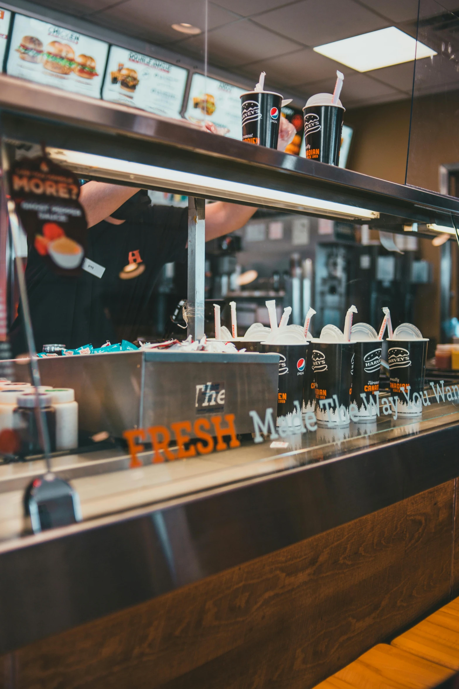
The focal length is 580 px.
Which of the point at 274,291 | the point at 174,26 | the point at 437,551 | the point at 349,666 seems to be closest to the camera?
the point at 349,666

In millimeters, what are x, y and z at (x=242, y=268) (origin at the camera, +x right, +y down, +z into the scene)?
(118, -708, 5422)

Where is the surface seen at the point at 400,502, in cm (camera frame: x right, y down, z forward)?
(43, 40, 147)

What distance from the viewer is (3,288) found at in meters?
0.77

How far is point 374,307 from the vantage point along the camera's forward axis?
166 cm

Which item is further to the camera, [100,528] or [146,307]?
[146,307]

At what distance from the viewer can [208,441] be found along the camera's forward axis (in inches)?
39.4

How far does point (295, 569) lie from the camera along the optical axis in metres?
1.17

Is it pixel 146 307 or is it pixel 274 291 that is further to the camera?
pixel 274 291

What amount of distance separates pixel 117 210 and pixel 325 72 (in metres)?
3.00

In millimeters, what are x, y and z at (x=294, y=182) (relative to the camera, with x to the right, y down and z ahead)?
(132, -327, 1173)

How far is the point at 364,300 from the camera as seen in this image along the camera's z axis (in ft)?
5.89

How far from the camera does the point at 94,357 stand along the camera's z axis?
102 centimetres

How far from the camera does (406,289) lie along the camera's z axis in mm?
2057

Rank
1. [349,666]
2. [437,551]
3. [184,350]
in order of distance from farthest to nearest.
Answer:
[437,551] > [349,666] > [184,350]

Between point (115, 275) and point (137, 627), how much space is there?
1776 mm

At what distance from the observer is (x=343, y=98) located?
506 cm

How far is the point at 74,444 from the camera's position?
928mm

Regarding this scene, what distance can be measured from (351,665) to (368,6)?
349 cm

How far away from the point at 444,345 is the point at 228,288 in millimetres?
3267

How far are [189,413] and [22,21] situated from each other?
287 centimetres

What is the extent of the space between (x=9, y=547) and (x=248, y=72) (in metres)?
4.41

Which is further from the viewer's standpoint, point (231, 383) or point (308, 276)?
point (308, 276)
